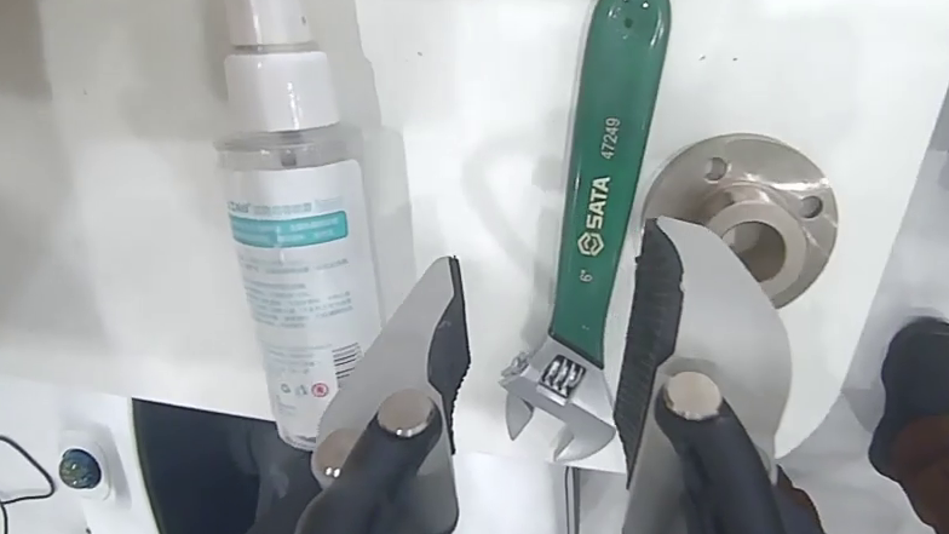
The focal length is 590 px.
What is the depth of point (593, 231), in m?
0.172
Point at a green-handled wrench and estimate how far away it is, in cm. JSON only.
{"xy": [558, 375], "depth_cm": 19.2}
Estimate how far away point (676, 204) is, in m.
0.167
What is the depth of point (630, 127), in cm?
15.9
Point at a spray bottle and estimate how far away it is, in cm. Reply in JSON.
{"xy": [289, 159], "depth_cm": 14.7}
